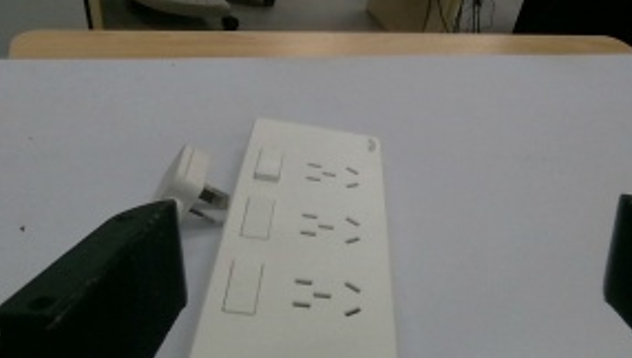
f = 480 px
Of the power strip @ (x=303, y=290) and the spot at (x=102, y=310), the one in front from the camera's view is the spot at (x=102, y=310).
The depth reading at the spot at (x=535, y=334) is 25.1 centimetres.
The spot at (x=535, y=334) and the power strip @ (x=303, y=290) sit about 13.3 centimetres from each other.
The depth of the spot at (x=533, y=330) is 25.3 centimetres.
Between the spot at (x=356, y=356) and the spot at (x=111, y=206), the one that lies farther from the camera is the spot at (x=111, y=206).
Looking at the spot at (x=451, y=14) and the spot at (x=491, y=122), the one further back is the spot at (x=451, y=14).
